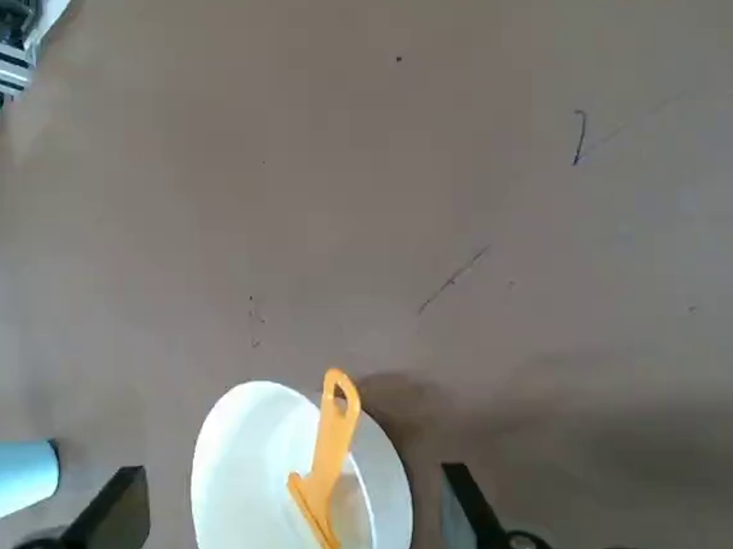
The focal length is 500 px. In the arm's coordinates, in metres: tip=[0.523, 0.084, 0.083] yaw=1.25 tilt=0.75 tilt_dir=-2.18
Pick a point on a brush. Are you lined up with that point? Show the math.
Brush: at (326, 458)
Spot straight below the gripper: (435, 427)
Offset right in the image ≈ -0.025 m
Offset up in the image ≈ -0.009 m
Image right, in the arm's axes = (cos(yaw), sin(yaw)) = (cos(1.25), sin(1.25)) = (0.315, 0.949)
Image up, in the arm's axes = (-sin(yaw), cos(yaw)) = (-0.949, 0.315)
Move = offset right × image right + offset up × image up = -0.025 × (0.315, 0.949) + (-0.009) × (-0.949, 0.315) = (0.001, -0.027) m
Goal = tip + move = (0.523, 0.084) + (0.001, -0.027) = (0.524, 0.057) m
Length of the move = √(0.001² + (-0.027)²) = 0.027 m
Lined up (within 0.02 m)? 0.027 ≥ 0.02, so no
